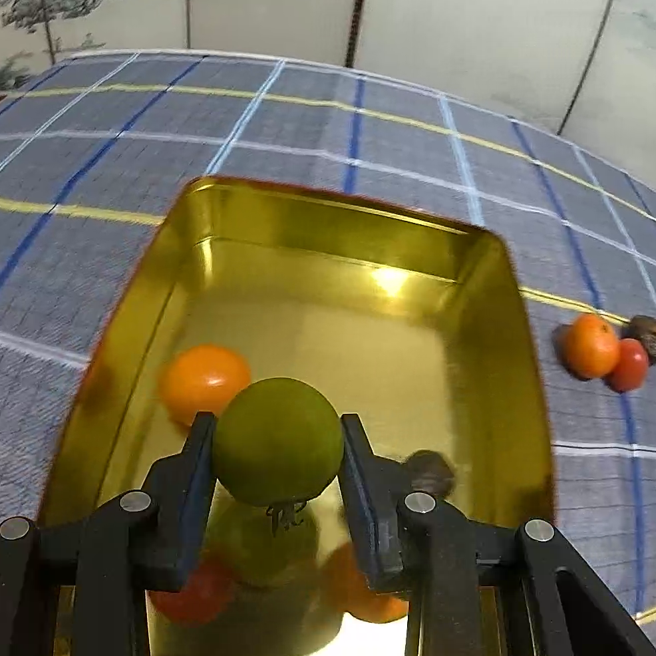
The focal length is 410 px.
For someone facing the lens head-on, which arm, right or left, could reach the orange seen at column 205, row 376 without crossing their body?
right
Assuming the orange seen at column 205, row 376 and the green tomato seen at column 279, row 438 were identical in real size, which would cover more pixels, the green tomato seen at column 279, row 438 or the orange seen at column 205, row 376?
the green tomato
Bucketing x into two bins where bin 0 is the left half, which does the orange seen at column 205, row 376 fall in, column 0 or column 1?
column 0
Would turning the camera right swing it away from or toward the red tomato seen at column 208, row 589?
away from
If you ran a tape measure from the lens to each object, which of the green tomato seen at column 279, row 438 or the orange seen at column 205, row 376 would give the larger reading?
the orange
